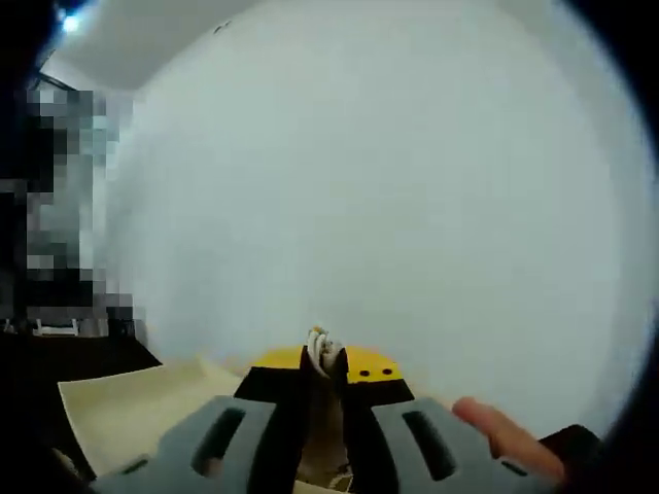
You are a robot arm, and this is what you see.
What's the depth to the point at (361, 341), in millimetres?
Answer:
240
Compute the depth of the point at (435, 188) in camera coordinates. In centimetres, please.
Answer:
24.1
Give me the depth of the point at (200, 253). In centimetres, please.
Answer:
33.6
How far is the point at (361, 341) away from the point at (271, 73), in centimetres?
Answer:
55.5
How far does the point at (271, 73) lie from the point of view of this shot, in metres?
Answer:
0.371
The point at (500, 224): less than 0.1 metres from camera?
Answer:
no
